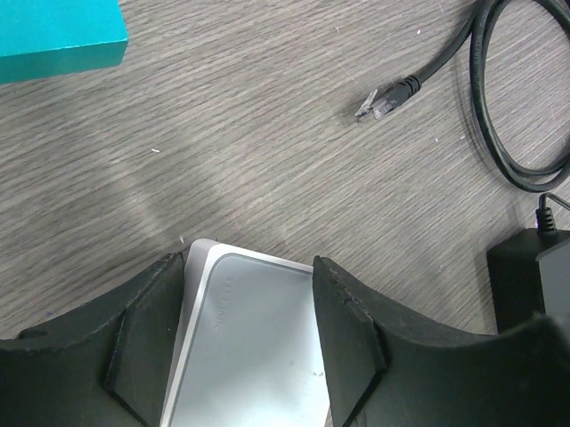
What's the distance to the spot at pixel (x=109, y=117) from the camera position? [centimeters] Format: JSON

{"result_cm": 13.5}

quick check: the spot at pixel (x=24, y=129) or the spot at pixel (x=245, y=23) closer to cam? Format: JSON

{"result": "spot at pixel (x=24, y=129)"}

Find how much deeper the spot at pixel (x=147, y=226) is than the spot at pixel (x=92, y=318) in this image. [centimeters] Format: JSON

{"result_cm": 6.3}

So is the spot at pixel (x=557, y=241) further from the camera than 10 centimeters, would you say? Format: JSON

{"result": true}

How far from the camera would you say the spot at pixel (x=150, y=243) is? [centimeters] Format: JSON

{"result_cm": 14.3}

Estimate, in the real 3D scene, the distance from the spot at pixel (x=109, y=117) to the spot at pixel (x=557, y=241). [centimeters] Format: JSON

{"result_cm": 24.4}

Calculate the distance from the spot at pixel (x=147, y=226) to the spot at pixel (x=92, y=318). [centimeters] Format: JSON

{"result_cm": 6.6}

